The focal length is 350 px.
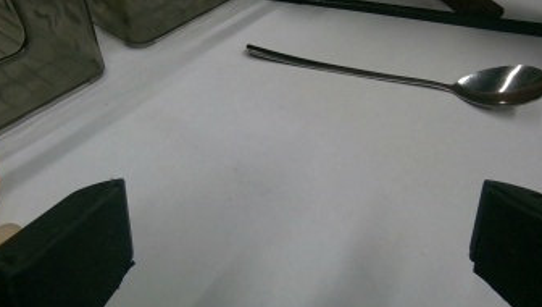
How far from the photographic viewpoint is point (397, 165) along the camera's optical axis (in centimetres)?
17.8

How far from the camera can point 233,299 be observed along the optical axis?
125 mm

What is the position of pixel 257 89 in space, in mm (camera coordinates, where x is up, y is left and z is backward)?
(37, 8, -205)

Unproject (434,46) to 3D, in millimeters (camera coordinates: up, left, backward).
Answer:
(79, -121, -261)

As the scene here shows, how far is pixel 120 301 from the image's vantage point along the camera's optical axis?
120mm

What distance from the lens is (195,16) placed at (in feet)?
0.796

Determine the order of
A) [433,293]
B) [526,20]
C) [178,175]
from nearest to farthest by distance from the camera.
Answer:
[433,293], [178,175], [526,20]

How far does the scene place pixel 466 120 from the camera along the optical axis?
0.208 metres

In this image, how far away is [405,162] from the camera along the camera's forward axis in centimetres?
18.0

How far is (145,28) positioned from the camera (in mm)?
211

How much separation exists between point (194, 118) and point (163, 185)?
4.4cm

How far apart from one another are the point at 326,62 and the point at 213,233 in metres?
0.141

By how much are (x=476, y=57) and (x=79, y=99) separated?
264 mm

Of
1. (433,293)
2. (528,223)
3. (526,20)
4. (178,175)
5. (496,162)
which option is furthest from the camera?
(526,20)

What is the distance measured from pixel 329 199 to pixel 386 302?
0.049 meters

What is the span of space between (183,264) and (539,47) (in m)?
0.310

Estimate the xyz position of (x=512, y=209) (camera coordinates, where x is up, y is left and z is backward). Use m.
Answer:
(-0.012, -0.051, -0.074)

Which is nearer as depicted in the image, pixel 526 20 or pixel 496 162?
pixel 496 162

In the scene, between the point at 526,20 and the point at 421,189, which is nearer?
the point at 421,189

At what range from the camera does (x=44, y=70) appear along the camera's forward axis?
165 mm

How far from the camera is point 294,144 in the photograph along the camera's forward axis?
0.180 meters

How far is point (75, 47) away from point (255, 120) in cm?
9.6

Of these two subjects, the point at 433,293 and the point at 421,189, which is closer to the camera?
the point at 433,293
